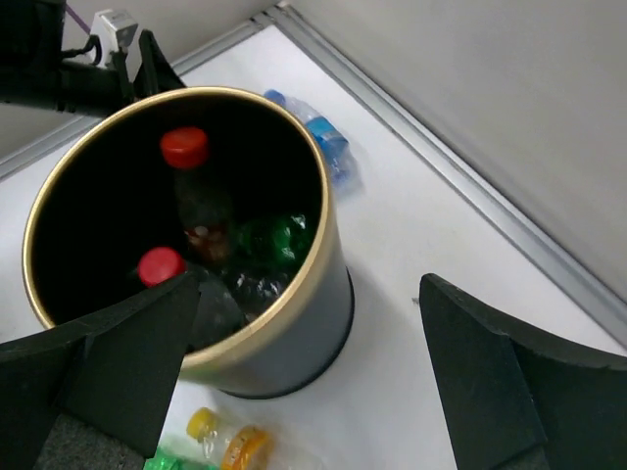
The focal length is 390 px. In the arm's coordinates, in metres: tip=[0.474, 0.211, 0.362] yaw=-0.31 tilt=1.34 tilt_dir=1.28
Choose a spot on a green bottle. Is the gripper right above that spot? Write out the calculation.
Green bottle: pixel (276, 241)
Spot straight below the gripper: (345, 378)
Gap right in the image ≈ -0.065 m
Gap up in the image ≈ 0.123 m
Image right, in the arm's axes = (cos(yaw), sin(yaw)) = (cos(-0.31), sin(-0.31)) = (0.952, -0.305)
Image up, in the arm's axes = (-sin(yaw), cos(yaw)) = (0.305, 0.952)
Move = gap right × image right + gap up × image up = -0.065 × (0.952, -0.305) + 0.123 × (0.305, 0.952) = (-0.024, 0.137) m
New position = tip + move = (0.474, 0.211) + (-0.024, 0.137) = (0.450, 0.348) m
Length of the move = √((-0.024)² + 0.137²) = 0.139 m
Lined up (within 0.02 m)? 0.139 ≥ 0.02, so no
